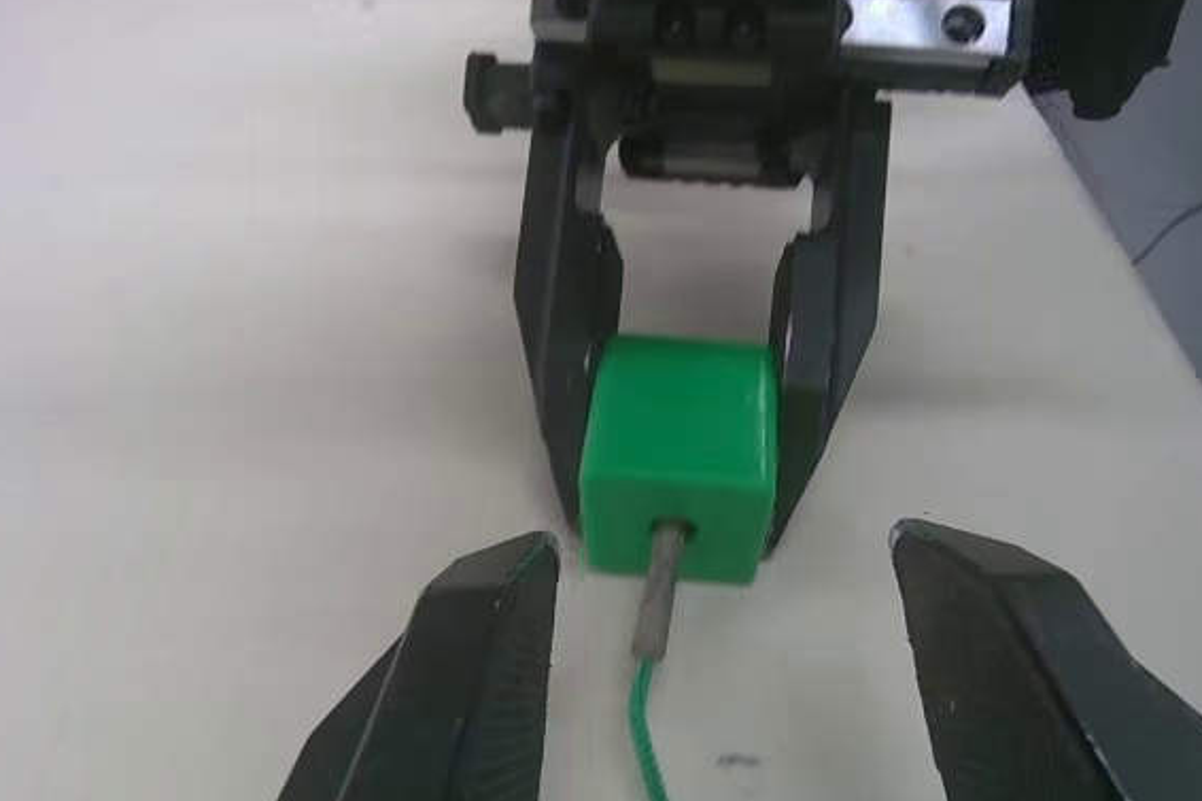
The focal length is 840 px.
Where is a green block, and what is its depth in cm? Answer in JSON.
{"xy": [682, 411], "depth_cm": 13.0}
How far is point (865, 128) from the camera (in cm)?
13.7
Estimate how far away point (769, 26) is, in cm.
12.4
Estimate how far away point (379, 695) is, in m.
0.07
